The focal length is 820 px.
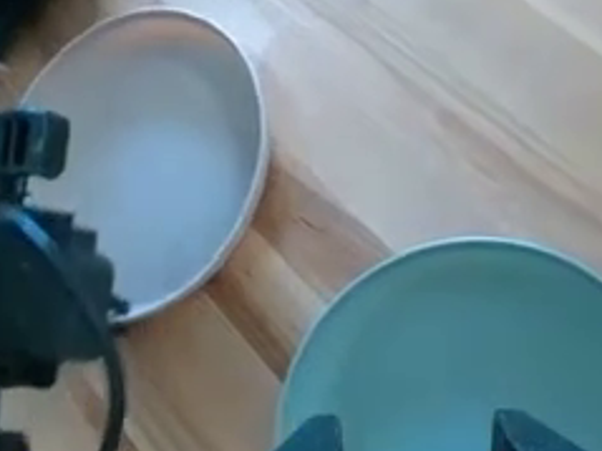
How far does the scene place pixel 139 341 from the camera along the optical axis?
0.463 metres

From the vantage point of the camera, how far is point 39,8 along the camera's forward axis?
56.8 cm

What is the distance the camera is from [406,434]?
0.378m

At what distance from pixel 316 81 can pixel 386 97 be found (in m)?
0.044

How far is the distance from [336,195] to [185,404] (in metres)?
0.139

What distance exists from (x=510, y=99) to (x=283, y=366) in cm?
17.5

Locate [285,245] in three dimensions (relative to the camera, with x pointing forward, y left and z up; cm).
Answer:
(43.7, 0.7, -1.1)

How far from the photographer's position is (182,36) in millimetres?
507

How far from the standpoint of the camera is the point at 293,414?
0.396 m

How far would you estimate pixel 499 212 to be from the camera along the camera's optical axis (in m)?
0.390

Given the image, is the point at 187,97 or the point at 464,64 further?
the point at 187,97

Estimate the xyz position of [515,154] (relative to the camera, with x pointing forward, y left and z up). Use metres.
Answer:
(0.394, -0.103, 0.033)

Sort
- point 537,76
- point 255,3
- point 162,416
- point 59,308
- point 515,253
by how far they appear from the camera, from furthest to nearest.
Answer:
1. point 255,3
2. point 162,416
3. point 537,76
4. point 515,253
5. point 59,308

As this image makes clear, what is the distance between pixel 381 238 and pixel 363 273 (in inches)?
1.17

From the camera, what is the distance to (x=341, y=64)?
0.452 metres

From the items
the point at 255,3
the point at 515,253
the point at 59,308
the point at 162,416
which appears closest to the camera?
the point at 59,308

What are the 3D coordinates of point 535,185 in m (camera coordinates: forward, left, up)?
(0.386, -0.111, 0.019)

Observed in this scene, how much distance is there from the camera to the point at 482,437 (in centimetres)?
36.3

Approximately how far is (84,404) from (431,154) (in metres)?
0.241

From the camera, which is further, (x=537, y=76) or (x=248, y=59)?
(x=248, y=59)

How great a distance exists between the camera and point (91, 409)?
0.466 meters

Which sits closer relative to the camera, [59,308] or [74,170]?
[59,308]

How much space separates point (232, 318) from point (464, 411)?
0.450 feet
